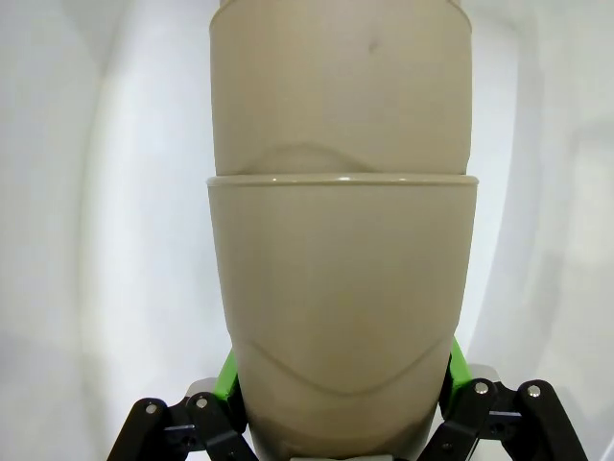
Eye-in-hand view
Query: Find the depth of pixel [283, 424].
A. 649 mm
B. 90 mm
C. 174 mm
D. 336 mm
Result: B
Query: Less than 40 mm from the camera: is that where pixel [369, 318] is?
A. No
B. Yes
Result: A
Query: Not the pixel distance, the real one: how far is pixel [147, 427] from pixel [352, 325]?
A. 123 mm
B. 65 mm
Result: B
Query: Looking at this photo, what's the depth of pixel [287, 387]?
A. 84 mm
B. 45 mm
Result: A
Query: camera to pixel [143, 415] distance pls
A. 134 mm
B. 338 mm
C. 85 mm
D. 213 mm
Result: C
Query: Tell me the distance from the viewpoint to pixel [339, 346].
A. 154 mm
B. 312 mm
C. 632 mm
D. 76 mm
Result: D
